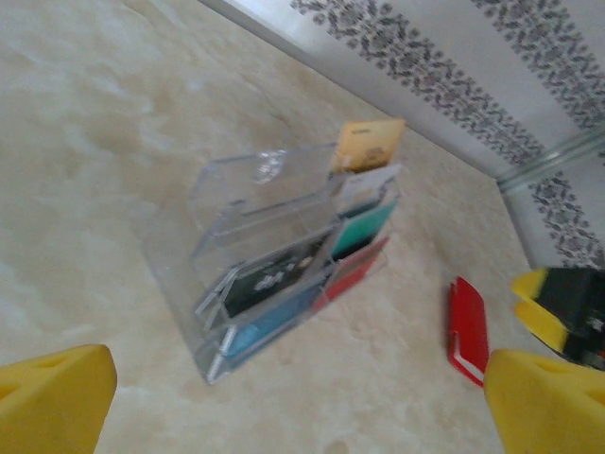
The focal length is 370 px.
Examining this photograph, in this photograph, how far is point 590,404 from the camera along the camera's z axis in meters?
0.064

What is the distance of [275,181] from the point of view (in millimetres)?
225

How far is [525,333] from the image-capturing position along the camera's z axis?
56.9cm

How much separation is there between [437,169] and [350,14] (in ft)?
0.921

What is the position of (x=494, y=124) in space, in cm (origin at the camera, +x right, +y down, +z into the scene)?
(36.3, -19.3, 67.4)

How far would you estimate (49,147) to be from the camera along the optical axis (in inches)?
8.85

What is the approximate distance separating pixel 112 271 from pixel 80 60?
0.159 m

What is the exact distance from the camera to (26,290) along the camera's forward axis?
0.618ft

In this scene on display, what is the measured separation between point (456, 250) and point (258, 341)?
38.7 centimetres

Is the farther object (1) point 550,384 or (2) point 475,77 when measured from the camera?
(2) point 475,77

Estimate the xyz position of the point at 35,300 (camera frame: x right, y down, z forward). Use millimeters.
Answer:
(-134, 36, 189)

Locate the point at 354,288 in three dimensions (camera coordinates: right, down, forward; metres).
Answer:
(0.055, 0.055, 0.354)

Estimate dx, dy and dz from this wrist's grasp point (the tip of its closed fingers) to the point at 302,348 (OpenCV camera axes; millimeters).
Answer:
(4, 57, 192)

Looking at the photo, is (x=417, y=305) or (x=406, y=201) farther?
(x=406, y=201)

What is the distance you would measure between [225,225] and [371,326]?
0.703 ft

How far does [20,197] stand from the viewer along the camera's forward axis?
0.667 feet

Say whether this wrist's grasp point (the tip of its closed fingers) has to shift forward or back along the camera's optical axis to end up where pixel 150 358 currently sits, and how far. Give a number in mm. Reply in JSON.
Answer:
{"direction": "forward", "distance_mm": 119}

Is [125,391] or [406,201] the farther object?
[406,201]

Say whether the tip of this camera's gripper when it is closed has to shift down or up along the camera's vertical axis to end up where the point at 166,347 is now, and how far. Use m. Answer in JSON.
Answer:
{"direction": "down", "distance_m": 0.036}

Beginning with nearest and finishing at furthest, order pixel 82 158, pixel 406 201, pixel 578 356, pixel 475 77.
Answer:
1. pixel 82 158
2. pixel 578 356
3. pixel 406 201
4. pixel 475 77

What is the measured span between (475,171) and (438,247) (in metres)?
0.318

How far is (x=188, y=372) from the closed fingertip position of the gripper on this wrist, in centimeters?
15.5

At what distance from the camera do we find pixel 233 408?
23.3cm

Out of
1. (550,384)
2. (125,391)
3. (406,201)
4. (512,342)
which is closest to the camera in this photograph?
(550,384)

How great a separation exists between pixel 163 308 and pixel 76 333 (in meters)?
0.049

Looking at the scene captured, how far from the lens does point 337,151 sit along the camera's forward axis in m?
0.246

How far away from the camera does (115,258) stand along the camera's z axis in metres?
0.224
